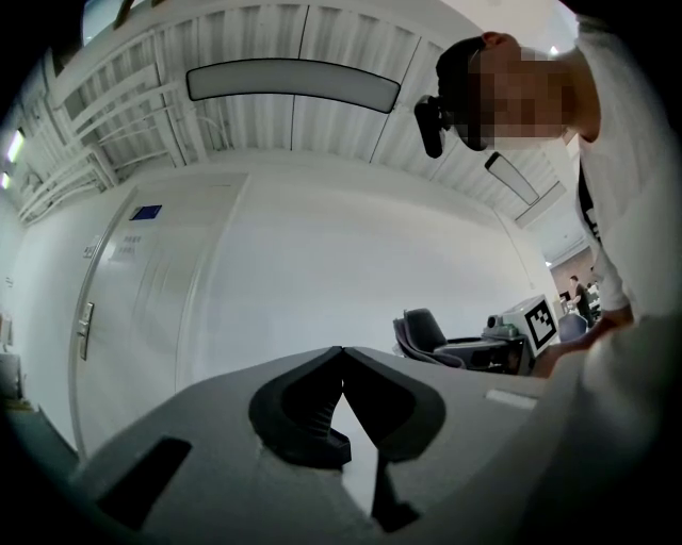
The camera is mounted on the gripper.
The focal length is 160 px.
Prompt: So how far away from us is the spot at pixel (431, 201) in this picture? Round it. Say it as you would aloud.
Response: One hundred twenty-nine centimetres.

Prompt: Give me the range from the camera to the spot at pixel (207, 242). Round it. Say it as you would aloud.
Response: Sixty-six centimetres.

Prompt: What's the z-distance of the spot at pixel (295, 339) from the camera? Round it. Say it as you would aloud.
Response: Fifty-nine centimetres.

